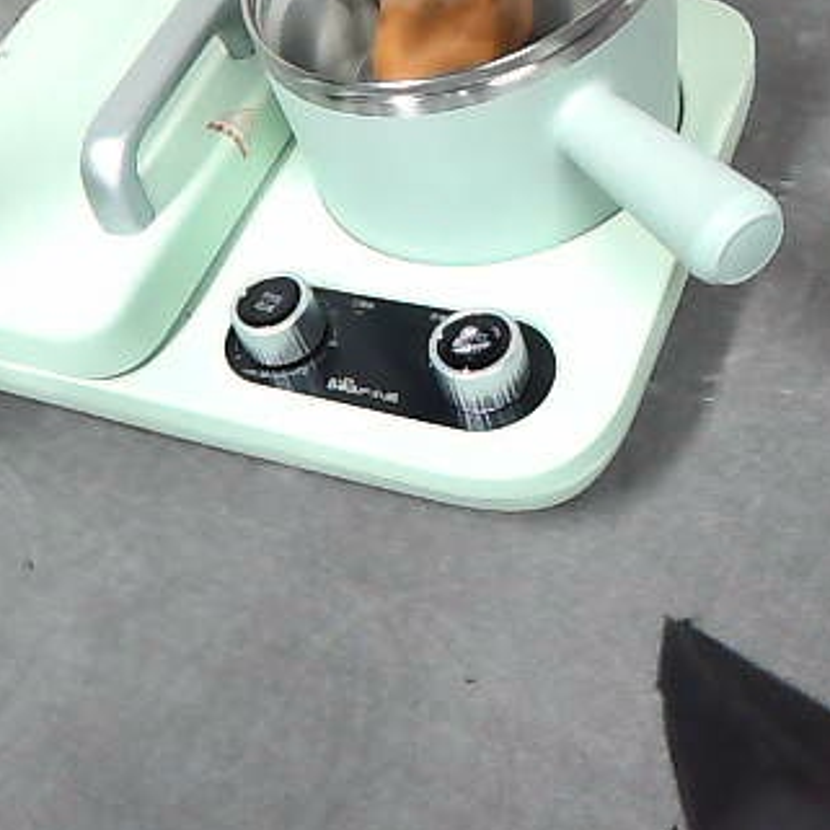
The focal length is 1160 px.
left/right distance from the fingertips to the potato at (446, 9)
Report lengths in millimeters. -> right 51 mm
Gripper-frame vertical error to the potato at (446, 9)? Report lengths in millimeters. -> up 47 mm
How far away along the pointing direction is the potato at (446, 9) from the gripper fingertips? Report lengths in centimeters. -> 34.0 cm
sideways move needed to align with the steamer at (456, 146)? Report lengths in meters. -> right 0.052 m
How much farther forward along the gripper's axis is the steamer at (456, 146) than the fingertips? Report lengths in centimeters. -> 30.2 cm
